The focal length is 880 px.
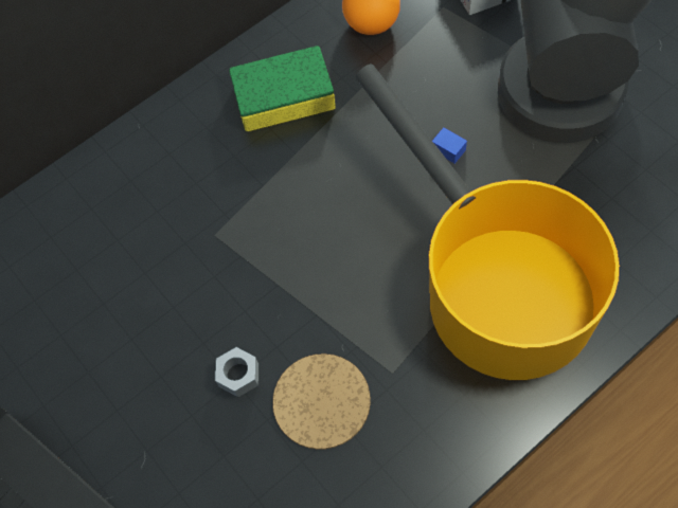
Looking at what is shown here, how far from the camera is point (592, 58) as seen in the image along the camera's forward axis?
85.4 centimetres

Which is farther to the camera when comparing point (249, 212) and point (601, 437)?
point (601, 437)

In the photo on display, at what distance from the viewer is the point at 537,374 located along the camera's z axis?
0.837 metres

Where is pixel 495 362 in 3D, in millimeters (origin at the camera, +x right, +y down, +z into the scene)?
(144, 100, 814)

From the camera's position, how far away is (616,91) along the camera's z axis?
0.950 m

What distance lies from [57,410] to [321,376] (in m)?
0.263

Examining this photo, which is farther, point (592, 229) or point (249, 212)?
point (249, 212)

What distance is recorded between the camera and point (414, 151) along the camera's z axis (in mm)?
858

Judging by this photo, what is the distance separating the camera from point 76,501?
32.09 inches

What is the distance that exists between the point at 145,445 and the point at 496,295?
374 millimetres

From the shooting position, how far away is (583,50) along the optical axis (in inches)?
33.19

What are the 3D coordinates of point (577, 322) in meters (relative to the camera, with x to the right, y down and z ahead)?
(0.235, 0.067, 0.867)

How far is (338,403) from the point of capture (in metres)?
0.848

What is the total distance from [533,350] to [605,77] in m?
0.298

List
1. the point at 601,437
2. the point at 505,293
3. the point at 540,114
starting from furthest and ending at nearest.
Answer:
the point at 601,437
the point at 540,114
the point at 505,293

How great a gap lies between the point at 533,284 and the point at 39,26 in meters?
0.740

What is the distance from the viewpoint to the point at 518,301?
0.882 metres
